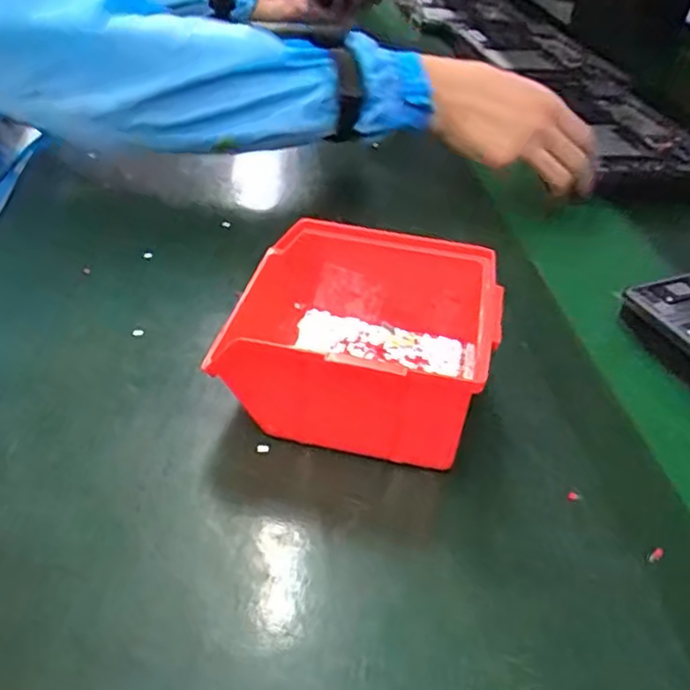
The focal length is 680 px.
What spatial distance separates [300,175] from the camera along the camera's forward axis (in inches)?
23.23

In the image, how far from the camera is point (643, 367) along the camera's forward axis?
44.8 centimetres

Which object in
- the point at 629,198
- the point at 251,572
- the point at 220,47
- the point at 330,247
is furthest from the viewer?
the point at 629,198

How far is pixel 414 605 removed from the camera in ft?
0.94

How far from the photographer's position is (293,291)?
1.375ft

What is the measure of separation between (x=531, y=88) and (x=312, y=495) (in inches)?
15.77

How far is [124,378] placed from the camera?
14.83 inches

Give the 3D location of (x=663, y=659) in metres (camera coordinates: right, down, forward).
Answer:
(0.130, 0.128, 0.278)

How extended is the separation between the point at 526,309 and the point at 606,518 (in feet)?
0.52

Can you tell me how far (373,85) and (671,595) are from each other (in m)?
0.39

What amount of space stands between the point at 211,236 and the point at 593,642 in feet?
1.27

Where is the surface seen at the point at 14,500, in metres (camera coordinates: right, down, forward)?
(-0.150, 0.071, 0.310)

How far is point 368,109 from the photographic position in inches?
20.14

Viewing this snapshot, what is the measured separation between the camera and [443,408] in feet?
1.02

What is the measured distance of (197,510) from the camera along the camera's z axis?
1.041ft

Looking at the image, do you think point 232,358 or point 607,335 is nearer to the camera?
point 232,358

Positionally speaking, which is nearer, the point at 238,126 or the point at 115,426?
the point at 115,426

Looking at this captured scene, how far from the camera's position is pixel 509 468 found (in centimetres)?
34.8

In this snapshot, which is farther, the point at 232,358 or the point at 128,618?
the point at 232,358

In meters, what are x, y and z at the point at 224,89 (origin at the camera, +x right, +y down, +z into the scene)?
(-0.086, -0.182, 0.486)

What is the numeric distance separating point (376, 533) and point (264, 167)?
14.60 inches

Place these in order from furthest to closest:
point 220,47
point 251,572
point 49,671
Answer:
point 220,47
point 251,572
point 49,671

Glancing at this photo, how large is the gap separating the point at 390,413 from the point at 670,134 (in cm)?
56.9
